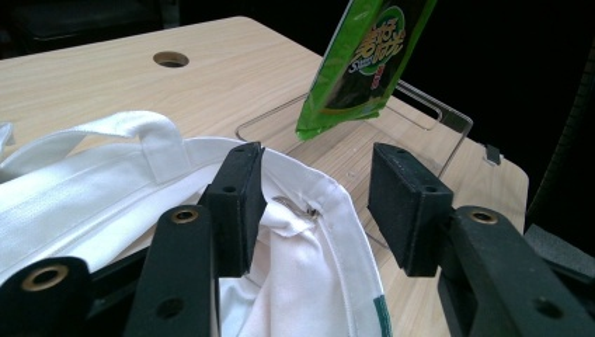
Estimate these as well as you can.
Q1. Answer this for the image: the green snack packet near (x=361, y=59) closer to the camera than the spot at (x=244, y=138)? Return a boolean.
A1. True

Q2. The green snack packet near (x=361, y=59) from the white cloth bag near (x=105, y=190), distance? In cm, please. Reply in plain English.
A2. I get 19.0 centimeters.

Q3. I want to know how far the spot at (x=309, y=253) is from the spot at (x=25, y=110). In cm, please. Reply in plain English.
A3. It comes to 32.9 centimeters.

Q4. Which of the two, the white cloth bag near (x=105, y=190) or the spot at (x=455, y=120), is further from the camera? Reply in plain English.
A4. It would be the spot at (x=455, y=120).

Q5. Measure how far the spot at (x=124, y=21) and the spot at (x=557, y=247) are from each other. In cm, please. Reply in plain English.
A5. Estimated: 166.8 centimeters.

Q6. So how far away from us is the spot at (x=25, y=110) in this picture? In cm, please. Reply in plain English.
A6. The spot at (x=25, y=110) sits about 31.1 centimeters away.

